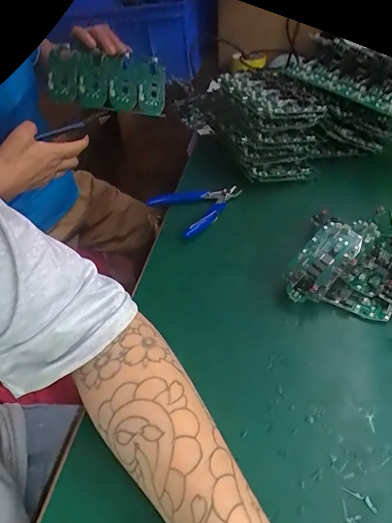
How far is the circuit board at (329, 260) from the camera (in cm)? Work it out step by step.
Opposite edges: (350, 226), (291, 299)
Physical size ~ 9.6 cm
Size in pixels = sqrt((350 - 291)**2 + (299 - 226)**2) = 94 px
Focal length ~ 390 px
Depth = focal length * physical size / size in pixels = 390 * 9.6 / 94 = 39.8 cm
